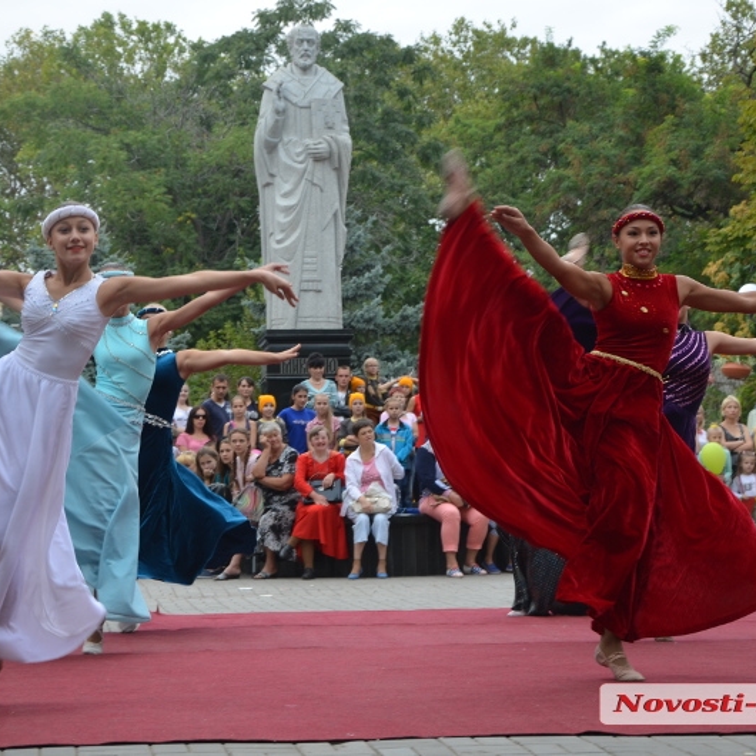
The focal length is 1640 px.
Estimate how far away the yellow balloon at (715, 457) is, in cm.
1706.2
